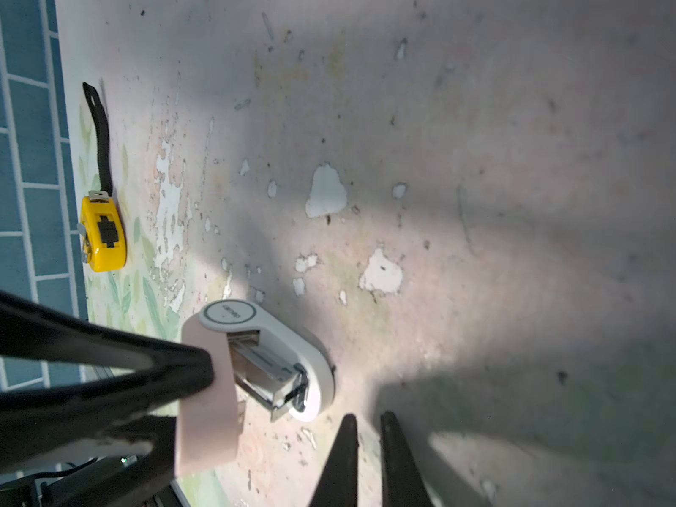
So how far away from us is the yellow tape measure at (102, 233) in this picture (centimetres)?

27.1

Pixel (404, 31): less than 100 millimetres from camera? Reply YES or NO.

YES.

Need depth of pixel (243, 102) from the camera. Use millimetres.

136

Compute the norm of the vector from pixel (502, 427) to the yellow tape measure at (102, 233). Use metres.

0.323

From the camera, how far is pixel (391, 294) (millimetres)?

89

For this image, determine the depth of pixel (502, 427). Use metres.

0.068

